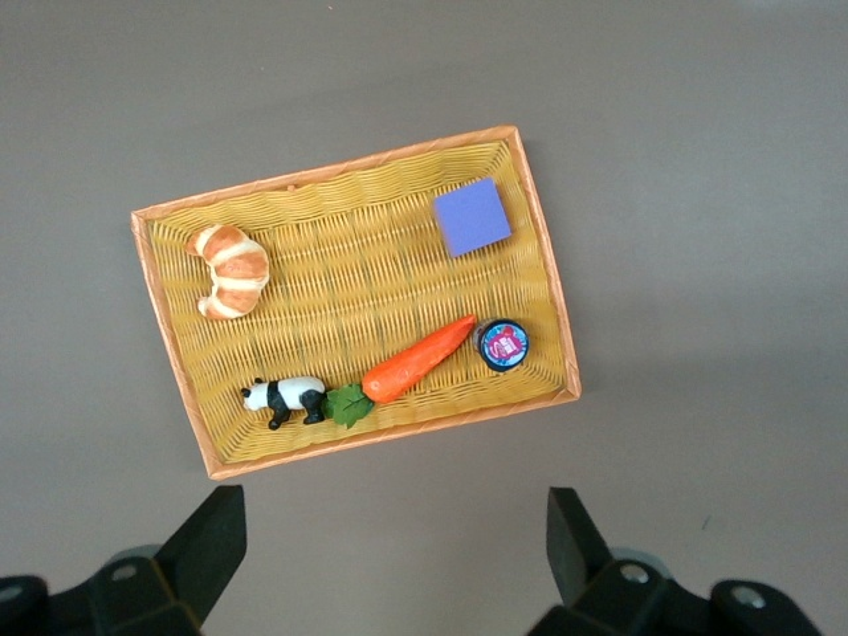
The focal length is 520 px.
**Is more or less of the croissant found on the photo's right half than on its left half?**
less

**When grasped by the same hand, would the purple cube at (469, 212) stick out less far from the fingers than the basket at (366, 278)?**
yes

**Would making a life-size cutout of the basket at (366, 278) as large as the purple cube at (469, 212) really is require scaling it down?**
yes

**Because of the croissant, which side of the frame is the safe lane, right or left?**
right

